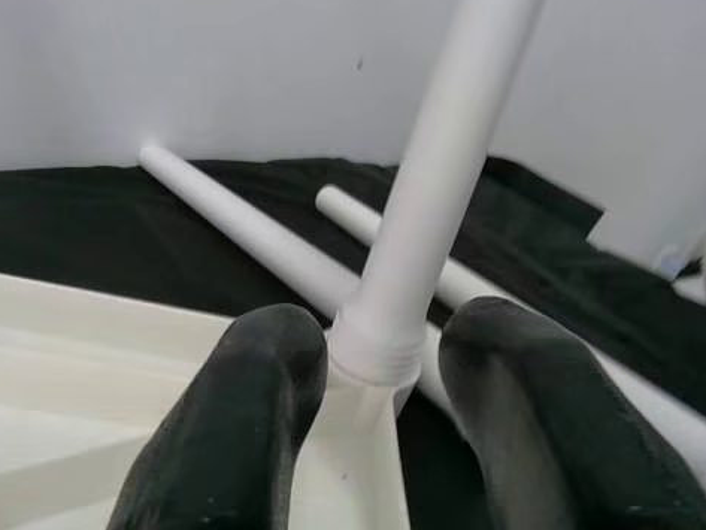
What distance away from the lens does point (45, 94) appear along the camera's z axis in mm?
441

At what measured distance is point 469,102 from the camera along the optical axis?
0.265m

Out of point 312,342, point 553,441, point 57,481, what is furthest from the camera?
point 57,481

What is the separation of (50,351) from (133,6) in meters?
0.287

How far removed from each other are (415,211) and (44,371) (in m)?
0.191

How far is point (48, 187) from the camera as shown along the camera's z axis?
466 millimetres

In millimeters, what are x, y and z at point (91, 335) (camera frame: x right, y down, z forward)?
(-124, 34, 283)

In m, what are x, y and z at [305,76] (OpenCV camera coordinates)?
(-0.046, -0.179, 0.586)

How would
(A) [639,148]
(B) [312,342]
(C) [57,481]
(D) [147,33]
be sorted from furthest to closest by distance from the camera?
1. (A) [639,148]
2. (D) [147,33]
3. (C) [57,481]
4. (B) [312,342]

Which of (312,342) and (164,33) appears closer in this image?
(312,342)

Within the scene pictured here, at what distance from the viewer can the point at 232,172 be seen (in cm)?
56.4

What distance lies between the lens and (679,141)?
0.914 meters

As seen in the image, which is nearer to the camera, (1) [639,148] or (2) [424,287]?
(2) [424,287]

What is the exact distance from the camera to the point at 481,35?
0.255 meters

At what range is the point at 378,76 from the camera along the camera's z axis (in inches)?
25.19

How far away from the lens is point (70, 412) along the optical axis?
274mm

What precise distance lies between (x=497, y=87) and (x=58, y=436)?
246 millimetres

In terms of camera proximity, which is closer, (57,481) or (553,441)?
(553,441)

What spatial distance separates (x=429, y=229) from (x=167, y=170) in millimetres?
282

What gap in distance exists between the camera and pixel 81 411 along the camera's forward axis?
0.903 feet

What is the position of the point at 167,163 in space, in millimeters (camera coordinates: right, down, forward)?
(-151, -82, 494)

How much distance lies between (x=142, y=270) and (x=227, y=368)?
1.177 ft

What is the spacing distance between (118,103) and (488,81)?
1.072 feet
